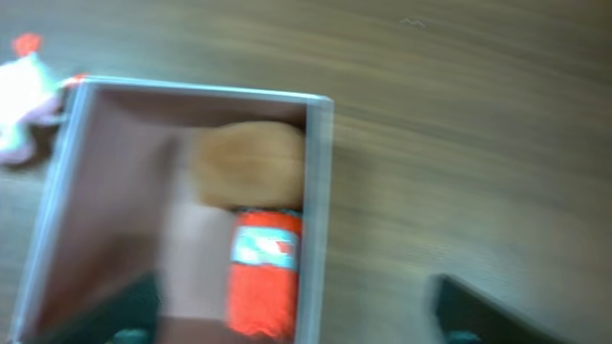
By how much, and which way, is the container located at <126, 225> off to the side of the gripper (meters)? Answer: 0.174 left
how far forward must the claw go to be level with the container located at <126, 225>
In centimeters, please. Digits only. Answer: 18.0
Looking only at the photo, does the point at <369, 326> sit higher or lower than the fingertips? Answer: lower
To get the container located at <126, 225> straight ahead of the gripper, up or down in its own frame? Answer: down
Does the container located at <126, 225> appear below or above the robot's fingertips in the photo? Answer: above
